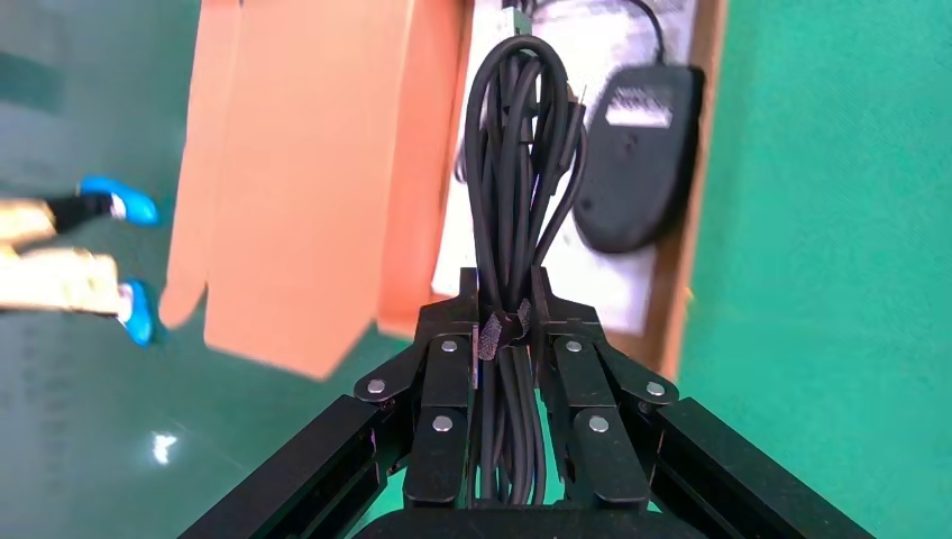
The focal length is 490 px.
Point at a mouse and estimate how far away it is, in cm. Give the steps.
Location: (633, 157)
Endpoints: (621, 253), (661, 32)
Size in the image = √((661 - 621)² + (253 - 32)²) = 225 px
Actual size ≈ 12.3 cm
Distance = focal length · actual size / size in the image = 490 · 12.3 / 225 = 26.8 cm
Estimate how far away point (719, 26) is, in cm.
24.9
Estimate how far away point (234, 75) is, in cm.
38.7
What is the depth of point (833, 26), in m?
0.225
